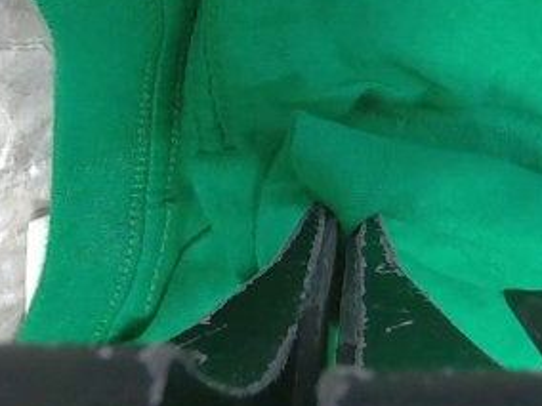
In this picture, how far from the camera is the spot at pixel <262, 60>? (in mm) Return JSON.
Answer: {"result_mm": 157}
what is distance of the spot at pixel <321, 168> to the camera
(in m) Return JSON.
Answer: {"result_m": 0.172}
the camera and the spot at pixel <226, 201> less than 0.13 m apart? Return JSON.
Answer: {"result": false}
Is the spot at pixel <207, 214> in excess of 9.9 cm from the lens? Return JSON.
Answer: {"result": true}
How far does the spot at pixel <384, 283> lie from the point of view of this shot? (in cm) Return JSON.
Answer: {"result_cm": 10.2}
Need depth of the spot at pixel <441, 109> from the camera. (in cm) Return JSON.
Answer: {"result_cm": 18.3}
